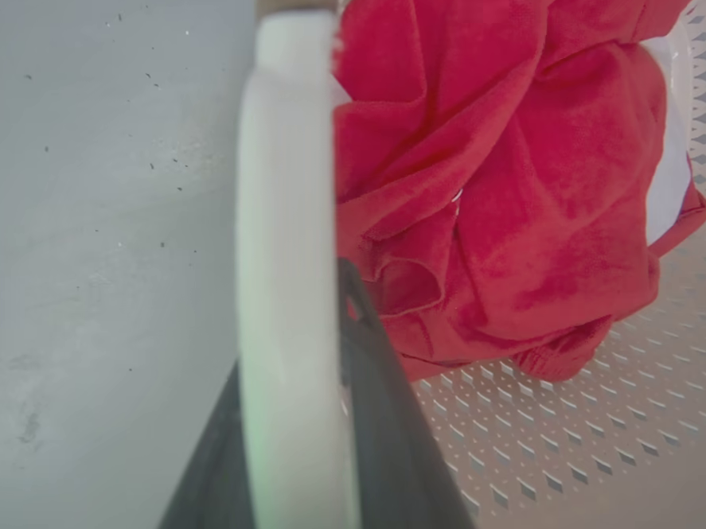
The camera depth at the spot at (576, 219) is 16.4 cm.
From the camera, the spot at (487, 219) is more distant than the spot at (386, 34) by 2.2 cm.
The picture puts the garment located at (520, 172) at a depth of 15.8 cm.
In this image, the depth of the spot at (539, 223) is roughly 16.1 cm.
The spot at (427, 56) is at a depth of 14.3 cm.
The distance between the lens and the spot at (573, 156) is 16.0 cm.
